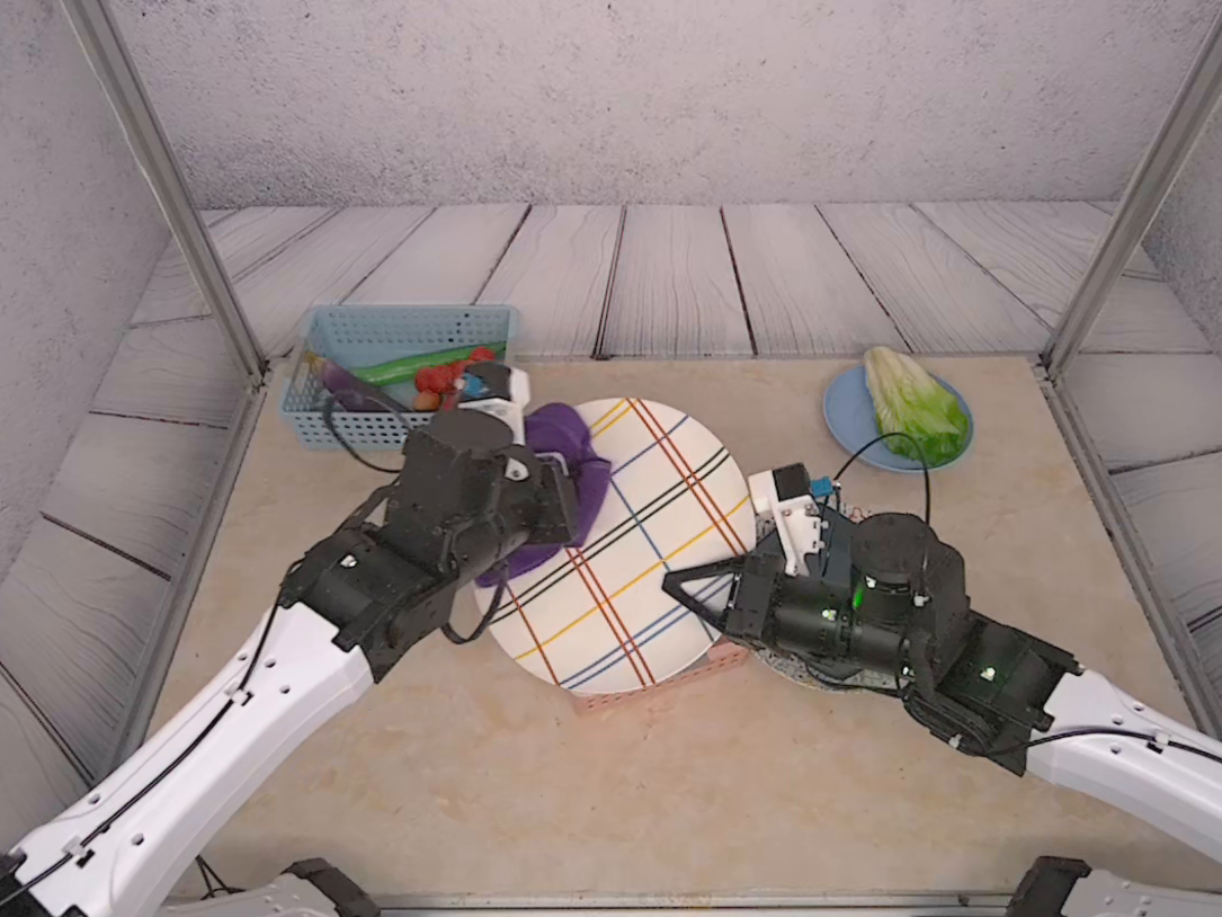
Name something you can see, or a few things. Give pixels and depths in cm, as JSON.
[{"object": "purple eggplant", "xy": [349, 391], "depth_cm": 117.3}]
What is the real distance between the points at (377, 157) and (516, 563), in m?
0.626
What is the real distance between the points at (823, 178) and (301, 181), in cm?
64.8
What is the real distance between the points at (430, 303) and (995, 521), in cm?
79.5
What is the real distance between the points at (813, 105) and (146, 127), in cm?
76.1
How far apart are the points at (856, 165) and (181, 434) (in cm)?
90.6
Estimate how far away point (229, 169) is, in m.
1.041
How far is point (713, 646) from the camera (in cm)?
66.1
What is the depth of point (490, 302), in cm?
120.2
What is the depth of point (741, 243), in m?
1.130
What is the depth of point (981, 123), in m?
1.001
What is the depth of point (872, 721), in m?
0.894
